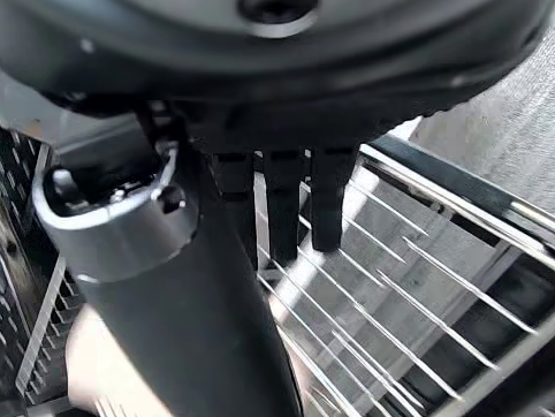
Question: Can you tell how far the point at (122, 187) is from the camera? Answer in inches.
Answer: Approximately 2.5 inches

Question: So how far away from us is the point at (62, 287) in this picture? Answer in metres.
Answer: Approximately 0.328 metres

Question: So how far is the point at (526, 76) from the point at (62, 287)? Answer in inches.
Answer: Approximately 27.7 inches

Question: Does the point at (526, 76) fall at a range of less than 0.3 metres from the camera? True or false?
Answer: False

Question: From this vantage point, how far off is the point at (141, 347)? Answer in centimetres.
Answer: Approximately 7.0 centimetres

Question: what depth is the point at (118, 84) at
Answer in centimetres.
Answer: Approximately 5.1 centimetres

